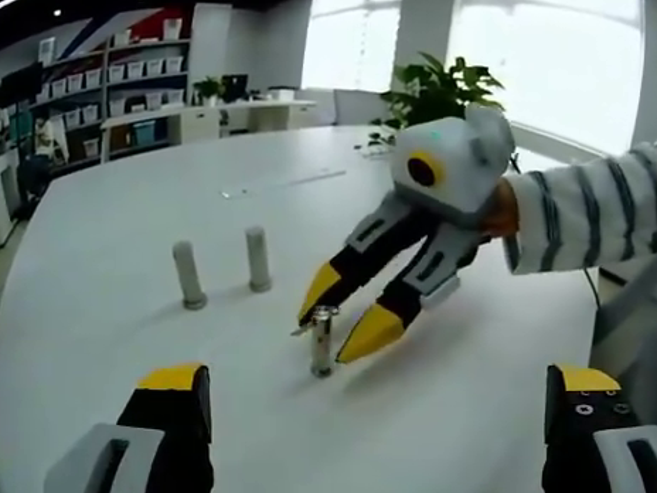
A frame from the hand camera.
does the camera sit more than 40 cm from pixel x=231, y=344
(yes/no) no
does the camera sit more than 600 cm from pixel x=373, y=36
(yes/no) no
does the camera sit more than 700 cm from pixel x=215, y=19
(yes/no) no
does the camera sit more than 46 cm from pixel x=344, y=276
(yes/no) no
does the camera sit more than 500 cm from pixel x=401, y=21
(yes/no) no
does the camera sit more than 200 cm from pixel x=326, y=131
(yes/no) no
